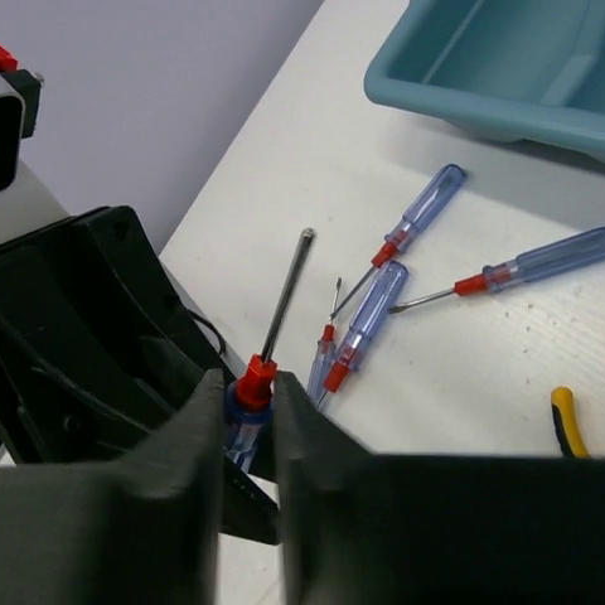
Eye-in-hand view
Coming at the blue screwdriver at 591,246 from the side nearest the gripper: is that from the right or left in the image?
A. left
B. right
A
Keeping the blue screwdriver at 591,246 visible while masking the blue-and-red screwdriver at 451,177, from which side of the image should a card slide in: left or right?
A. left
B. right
A
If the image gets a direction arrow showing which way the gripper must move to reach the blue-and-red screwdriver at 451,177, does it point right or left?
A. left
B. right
B
